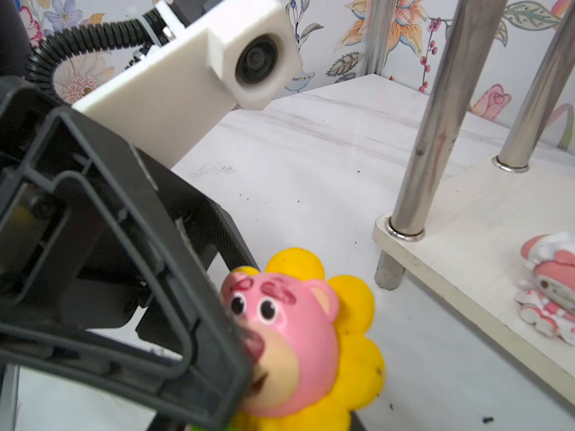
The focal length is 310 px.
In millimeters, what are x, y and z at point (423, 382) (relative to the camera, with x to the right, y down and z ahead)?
(101, 119, 248)

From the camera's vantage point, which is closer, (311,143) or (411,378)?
(411,378)

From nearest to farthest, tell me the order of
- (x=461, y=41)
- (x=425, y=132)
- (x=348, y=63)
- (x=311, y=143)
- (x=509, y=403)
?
(x=461, y=41), (x=425, y=132), (x=509, y=403), (x=311, y=143), (x=348, y=63)

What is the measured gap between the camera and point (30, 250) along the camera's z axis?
0.08 m

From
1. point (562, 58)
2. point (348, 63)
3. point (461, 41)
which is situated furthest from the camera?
point (348, 63)

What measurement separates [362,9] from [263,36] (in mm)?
706

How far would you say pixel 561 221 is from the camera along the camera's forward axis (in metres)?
0.28

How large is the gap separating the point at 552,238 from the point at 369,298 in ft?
0.54

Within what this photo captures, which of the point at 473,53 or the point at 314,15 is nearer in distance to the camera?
the point at 473,53

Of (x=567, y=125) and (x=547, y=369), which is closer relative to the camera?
(x=547, y=369)

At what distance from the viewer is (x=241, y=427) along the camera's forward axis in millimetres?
66

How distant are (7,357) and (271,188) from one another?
362 millimetres

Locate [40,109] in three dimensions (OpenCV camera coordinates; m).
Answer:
(-0.074, -0.030, 0.085)

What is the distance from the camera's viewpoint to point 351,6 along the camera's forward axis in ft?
2.25

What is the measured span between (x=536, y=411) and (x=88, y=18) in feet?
2.21

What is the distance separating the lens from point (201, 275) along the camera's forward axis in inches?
2.85

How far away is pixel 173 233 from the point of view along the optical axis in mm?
76

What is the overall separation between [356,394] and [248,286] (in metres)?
0.03

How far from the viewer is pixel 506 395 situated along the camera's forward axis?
245 millimetres

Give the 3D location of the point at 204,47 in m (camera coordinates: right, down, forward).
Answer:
(-0.031, -0.056, 0.109)

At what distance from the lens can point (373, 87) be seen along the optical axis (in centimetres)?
68.3

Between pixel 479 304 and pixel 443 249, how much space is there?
0.156 feet

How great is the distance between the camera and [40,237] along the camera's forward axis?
0.08 m
